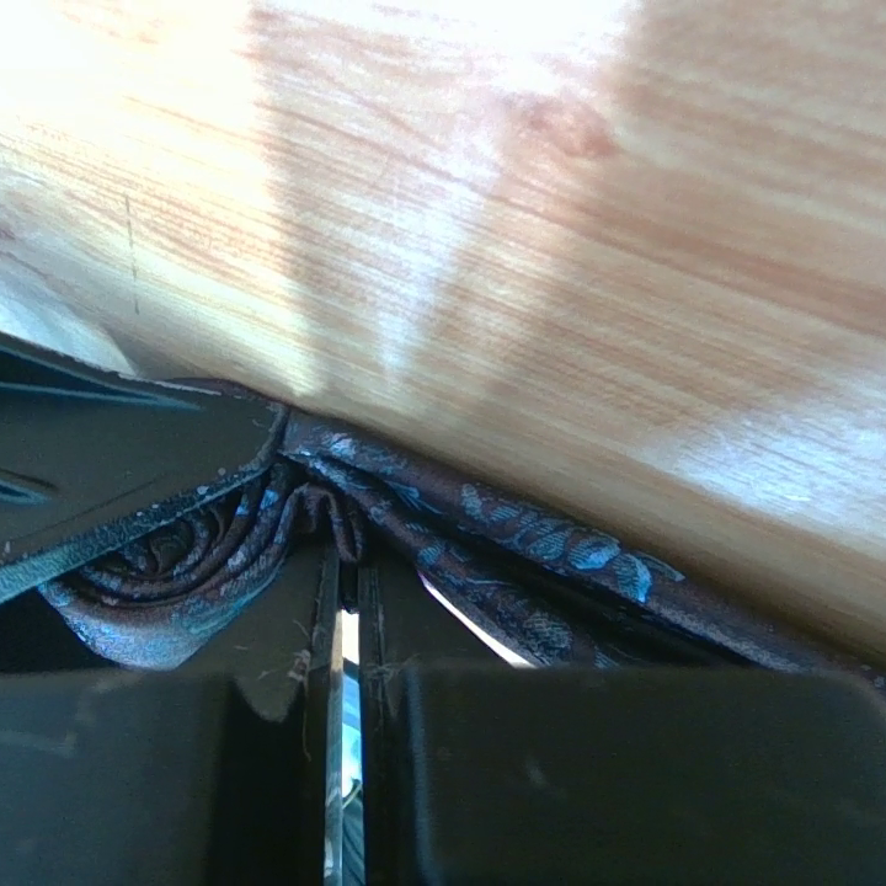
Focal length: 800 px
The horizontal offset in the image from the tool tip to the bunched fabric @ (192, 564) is 2.7 centimeters to the left.
